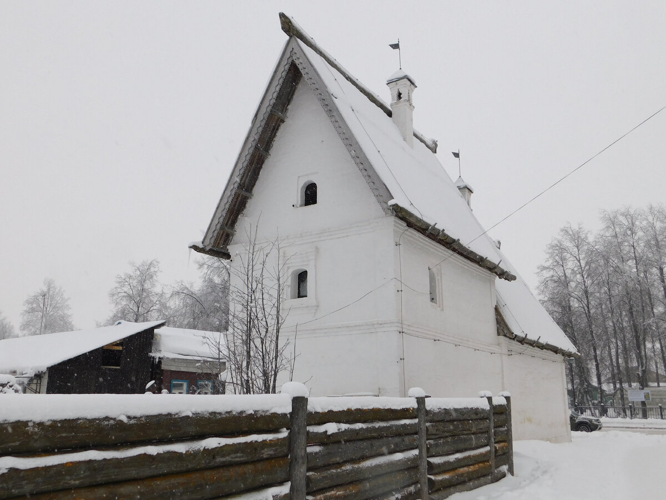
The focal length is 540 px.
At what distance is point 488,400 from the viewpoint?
9.66 meters

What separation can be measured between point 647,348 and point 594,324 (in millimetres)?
12101

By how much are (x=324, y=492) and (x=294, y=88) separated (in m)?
11.5

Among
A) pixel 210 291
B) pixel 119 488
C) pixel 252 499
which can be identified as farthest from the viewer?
pixel 210 291

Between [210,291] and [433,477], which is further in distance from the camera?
[210,291]

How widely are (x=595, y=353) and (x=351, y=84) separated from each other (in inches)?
1222

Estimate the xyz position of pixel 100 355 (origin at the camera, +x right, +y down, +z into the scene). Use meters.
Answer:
(-8.80, 3.98, 20.42)

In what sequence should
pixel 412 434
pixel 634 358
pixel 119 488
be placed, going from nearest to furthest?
pixel 119 488, pixel 412 434, pixel 634 358

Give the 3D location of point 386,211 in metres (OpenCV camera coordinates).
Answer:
(1.18, -0.85, 12.01)

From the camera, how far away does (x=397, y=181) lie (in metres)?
12.9

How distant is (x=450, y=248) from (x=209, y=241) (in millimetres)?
6558

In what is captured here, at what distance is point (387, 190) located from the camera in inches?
460

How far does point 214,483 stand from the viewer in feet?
13.5

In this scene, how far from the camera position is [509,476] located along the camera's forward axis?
9742 mm

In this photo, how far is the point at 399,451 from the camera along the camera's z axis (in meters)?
6.66

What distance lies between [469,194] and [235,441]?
23332 mm

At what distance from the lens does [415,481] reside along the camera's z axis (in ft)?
22.6

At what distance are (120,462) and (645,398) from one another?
132 ft

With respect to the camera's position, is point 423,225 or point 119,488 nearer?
point 119,488

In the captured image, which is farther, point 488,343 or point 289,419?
point 488,343

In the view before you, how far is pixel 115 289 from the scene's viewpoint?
4641cm

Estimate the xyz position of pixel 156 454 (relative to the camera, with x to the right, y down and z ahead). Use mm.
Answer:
(-1231, 1421, 3756)

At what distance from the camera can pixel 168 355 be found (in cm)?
2211
